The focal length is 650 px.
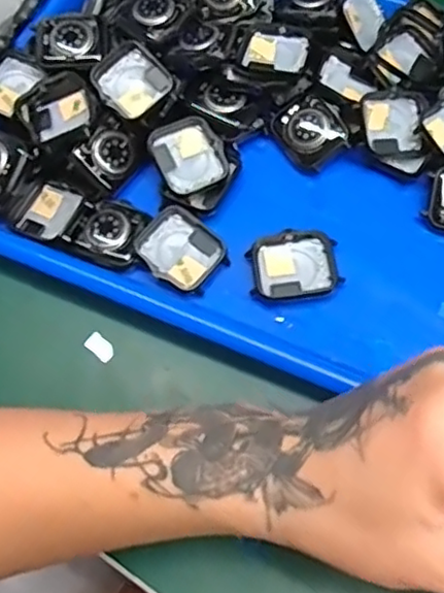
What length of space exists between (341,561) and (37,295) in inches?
8.66

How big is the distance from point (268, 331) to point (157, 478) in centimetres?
11.5

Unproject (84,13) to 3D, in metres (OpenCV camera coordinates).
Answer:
(-0.083, -0.170, 0.378)

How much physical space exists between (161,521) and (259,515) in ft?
0.132

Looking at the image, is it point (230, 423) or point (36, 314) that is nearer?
point (230, 423)

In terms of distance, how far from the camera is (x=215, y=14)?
383 millimetres

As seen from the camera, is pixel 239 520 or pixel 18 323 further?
pixel 18 323

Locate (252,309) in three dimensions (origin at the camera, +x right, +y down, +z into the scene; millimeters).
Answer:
(17, 6, 346)

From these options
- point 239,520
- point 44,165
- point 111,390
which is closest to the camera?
point 239,520

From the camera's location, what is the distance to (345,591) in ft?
0.987

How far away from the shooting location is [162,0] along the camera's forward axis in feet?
1.229

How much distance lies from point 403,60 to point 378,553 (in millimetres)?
282

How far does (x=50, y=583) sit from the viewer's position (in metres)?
0.904

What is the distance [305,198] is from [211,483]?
0.601ft

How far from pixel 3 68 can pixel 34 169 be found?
0.216ft

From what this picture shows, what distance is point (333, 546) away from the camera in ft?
0.739

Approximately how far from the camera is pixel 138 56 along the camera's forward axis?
36.5cm

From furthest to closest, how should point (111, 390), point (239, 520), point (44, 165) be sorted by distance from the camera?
point (44, 165), point (111, 390), point (239, 520)

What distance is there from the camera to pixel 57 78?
0.371 m

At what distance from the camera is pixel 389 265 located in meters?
0.354

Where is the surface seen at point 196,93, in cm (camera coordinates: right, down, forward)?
(-1.5, -12.0, 37.4)

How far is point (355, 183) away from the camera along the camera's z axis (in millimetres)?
368

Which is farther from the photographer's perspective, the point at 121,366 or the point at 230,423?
the point at 121,366
